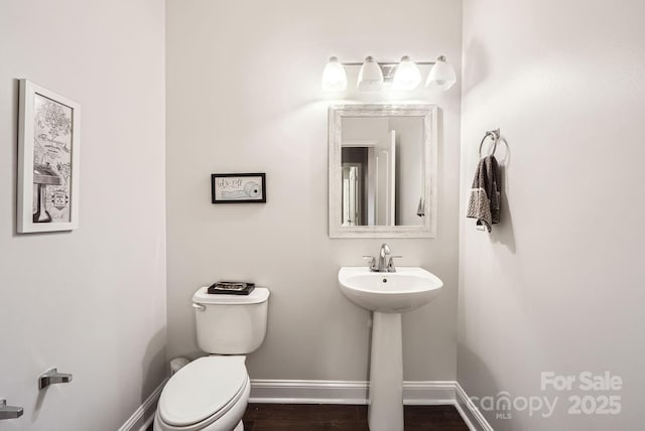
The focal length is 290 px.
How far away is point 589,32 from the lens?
893mm

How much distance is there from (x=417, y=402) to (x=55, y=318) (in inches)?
75.2

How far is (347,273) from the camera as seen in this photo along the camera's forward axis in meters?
1.64

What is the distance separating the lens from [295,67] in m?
1.74

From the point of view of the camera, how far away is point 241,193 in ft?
5.73

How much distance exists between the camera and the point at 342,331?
5.88 ft

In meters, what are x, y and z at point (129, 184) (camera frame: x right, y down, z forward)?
(-0.98, -0.16, 1.45)

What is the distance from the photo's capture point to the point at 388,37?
68.6 inches

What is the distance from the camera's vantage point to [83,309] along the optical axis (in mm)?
1175

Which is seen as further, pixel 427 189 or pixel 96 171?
pixel 427 189

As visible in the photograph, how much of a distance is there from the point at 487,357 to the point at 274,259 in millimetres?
1268

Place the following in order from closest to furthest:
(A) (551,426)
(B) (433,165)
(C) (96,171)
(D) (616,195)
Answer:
(D) (616,195) < (A) (551,426) < (C) (96,171) < (B) (433,165)

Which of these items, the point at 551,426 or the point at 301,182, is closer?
the point at 551,426

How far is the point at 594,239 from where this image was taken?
2.89 feet

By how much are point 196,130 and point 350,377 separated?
5.94 ft

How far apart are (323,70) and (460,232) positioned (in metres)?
1.31

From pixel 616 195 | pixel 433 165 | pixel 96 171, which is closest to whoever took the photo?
pixel 616 195

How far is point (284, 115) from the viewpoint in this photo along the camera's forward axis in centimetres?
175

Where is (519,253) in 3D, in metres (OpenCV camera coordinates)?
(0.84, 0.16, 1.22)

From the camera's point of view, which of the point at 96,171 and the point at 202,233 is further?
the point at 202,233

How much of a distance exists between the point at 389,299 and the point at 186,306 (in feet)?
4.15

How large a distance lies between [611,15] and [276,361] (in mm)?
2105

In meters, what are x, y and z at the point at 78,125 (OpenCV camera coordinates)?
(-0.96, -0.36, 1.13)
